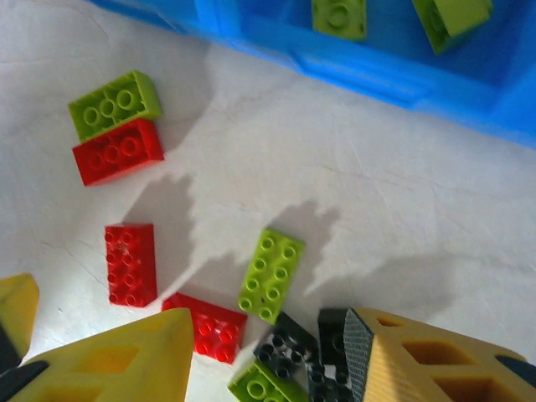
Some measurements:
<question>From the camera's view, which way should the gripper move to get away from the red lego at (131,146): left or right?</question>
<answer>right</answer>
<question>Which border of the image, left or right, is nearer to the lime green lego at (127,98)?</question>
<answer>left</answer>
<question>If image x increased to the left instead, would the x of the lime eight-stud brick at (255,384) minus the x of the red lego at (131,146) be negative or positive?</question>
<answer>negative</answer>
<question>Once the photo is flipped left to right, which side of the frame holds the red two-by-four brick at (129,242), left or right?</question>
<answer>right</answer>
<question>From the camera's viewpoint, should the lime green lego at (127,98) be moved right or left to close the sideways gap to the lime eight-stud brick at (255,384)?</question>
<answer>right</answer>
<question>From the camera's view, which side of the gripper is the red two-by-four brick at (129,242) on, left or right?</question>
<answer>left</answer>
